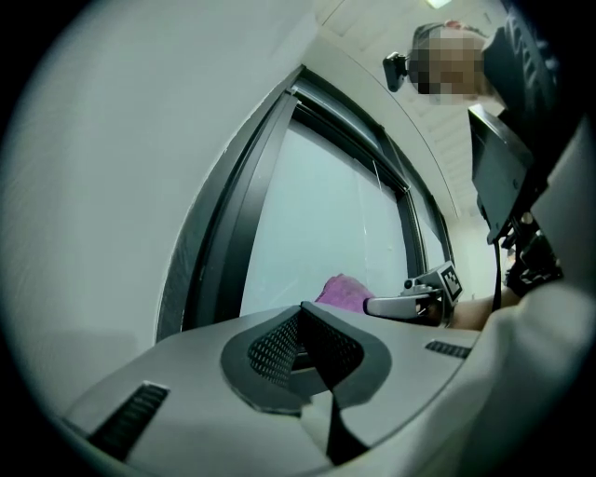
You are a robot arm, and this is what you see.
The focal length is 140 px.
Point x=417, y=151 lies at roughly fifty inches from the camera.
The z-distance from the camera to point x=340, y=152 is twenty-three inches.
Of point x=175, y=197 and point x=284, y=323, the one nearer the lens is point x=284, y=323.
